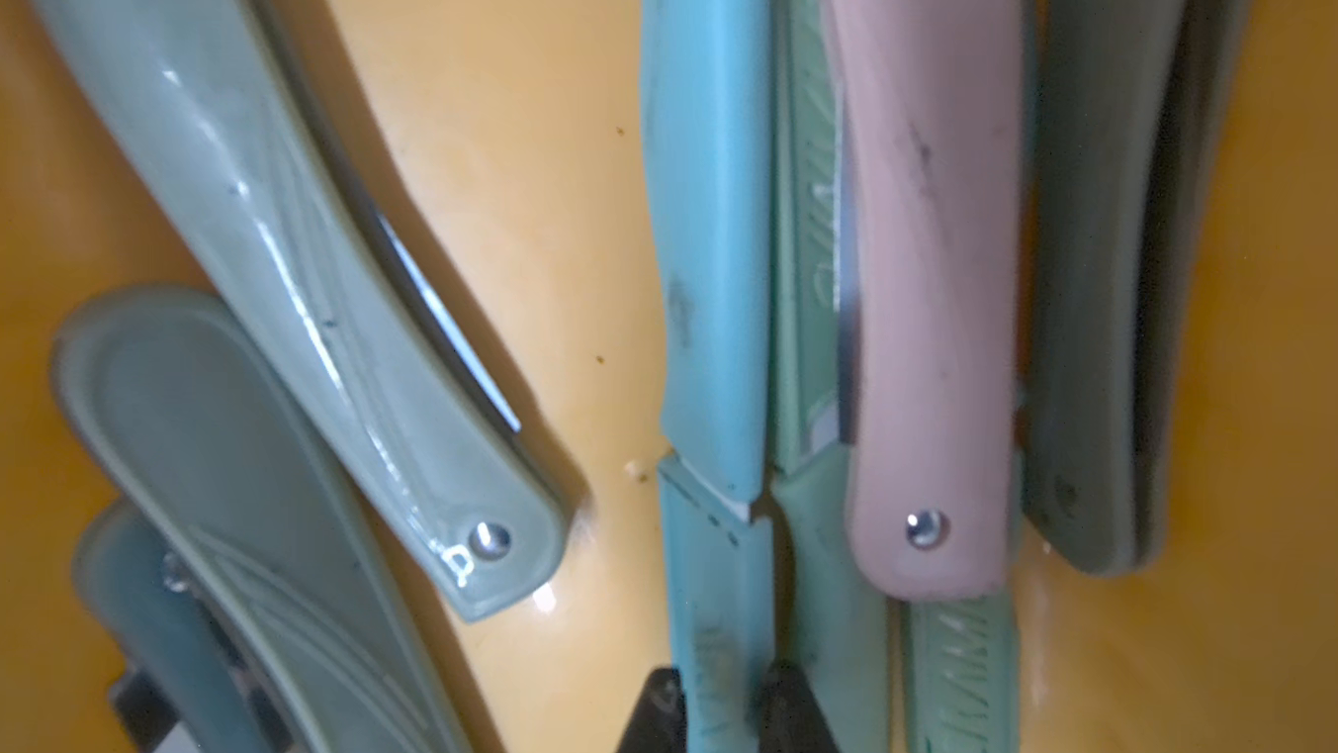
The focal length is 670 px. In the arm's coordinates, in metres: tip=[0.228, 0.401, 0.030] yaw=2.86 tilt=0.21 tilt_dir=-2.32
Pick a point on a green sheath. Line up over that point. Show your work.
Green sheath: at (969, 725)
Spot straight below the gripper: (709, 709)
Error right in the picture: about 0.042 m
Error up in the picture: about -0.012 m
Picture right, in the arm's axes = (cos(yaw), sin(yaw)) = (cos(2.86), sin(2.86)) = (-0.961, 0.278)
Picture up, in the arm's axes = (-sin(yaw), cos(yaw)) = (-0.278, -0.961)
Move = error right * picture right + error up * picture up = 0.042 * (-0.961, 0.278) + (-0.012) * (-0.278, -0.961) = (-0.037, 0.023) m
Target = tip + move = (0.228, 0.401) + (-0.037, 0.023) = (0.191, 0.424) m
Distance to move = sqrt((-0.037)^2 + 0.023^2) = 0.044 m
Lined up before the move (within 0.02 m)? 0.044 >= 0.02, so no
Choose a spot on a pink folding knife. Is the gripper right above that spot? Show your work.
Pink folding knife: at (925, 202)
Spot straight below the gripper: (709, 709)
Error right in the picture: about 0.021 m
Error up in the picture: about 0.067 m
Picture right, in the arm's axes = (cos(yaw), sin(yaw)) = (cos(2.86), sin(2.86)) = (-0.961, 0.278)
Picture up, in the arm's axes = (-sin(yaw), cos(yaw)) = (-0.278, -0.961)
Move = error right * picture right + error up * picture up = 0.021 * (-0.961, 0.278) + 0.067 * (-0.278, -0.961) = (-0.039, -0.059) m
Target = tip + move = (0.228, 0.401) + (-0.039, -0.059) = (0.189, 0.342) m
Distance to move = sqrt((-0.039)^2 + (-0.059)^2) = 0.071 m
Lined up (within 0.02 m)? 0.071 >= 0.02, so no
